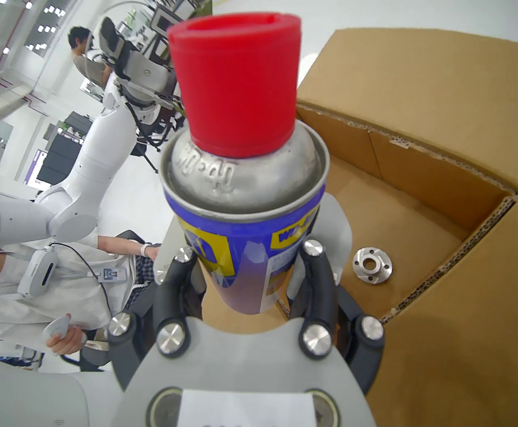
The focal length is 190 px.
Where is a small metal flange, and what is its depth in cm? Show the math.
Location: (371, 265)
Edge pixels: (372, 247), (372, 284)
Span in the image = 284 - 247 = 37 px
Actual span ≈ 5.9 cm
Depth = focal length * actual span / span in the image = 190 * 5.9 / 37 = 30.3 cm
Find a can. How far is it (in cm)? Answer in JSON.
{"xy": [243, 201], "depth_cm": 6.1}
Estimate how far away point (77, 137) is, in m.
4.052
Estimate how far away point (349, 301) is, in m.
0.077
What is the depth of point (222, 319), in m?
0.259
